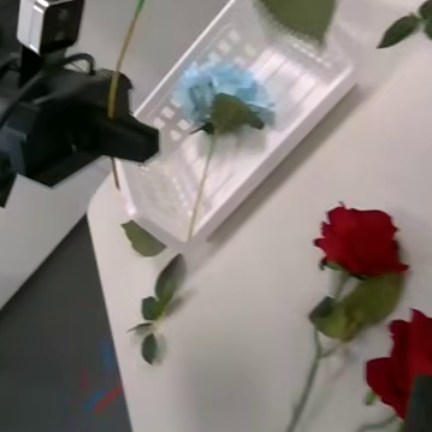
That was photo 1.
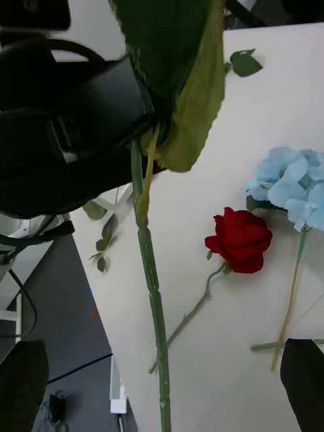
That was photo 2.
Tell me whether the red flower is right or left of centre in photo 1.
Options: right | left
right
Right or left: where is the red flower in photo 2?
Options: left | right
right
